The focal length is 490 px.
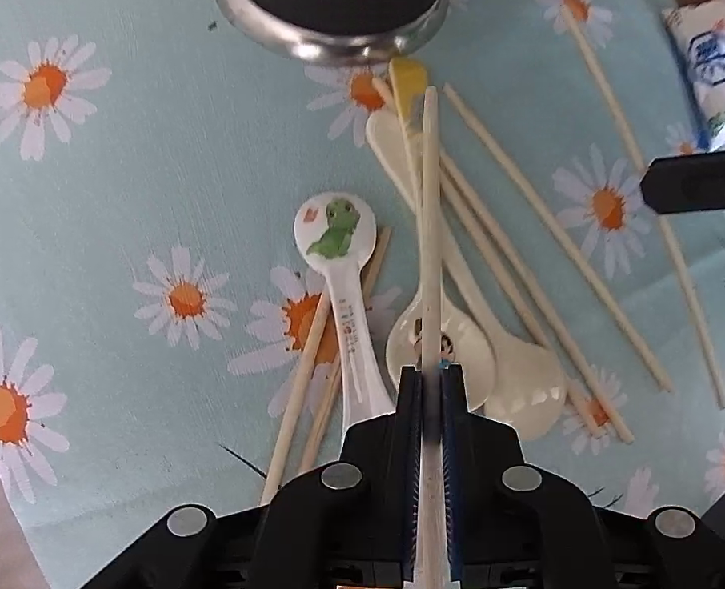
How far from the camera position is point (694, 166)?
0.472 ft

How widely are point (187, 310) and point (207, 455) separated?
54 mm

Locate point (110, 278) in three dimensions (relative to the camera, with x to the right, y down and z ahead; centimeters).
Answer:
(-9.7, -0.4, 17.2)

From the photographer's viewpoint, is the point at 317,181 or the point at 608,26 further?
the point at 608,26

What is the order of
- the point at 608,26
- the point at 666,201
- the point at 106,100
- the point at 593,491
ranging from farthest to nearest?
the point at 608,26
the point at 593,491
the point at 106,100
the point at 666,201

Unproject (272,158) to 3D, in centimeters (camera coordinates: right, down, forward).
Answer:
(-3.7, -5.4, 19.2)

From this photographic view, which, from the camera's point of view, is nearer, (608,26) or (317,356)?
(317,356)

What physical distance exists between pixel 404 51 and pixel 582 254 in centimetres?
13.0

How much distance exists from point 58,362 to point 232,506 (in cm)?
8.5

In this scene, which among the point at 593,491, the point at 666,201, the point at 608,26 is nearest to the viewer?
the point at 666,201

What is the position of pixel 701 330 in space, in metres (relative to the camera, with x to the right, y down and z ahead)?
(0.194, 0.025, 0.237)

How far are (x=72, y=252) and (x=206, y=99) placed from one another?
83 millimetres

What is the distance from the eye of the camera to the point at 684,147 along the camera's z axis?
25.5 centimetres

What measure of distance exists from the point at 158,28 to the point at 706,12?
1.104 ft

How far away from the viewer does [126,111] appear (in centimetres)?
17.9

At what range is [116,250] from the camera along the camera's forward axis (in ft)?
0.569

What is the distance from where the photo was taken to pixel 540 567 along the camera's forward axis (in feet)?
0.207

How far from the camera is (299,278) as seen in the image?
0.190 meters

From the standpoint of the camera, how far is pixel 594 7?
0.253 meters

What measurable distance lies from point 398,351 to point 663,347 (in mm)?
150

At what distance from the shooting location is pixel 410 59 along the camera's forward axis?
21.0 centimetres

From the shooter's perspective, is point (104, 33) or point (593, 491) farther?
point (593, 491)

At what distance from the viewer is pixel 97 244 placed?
6.77 inches
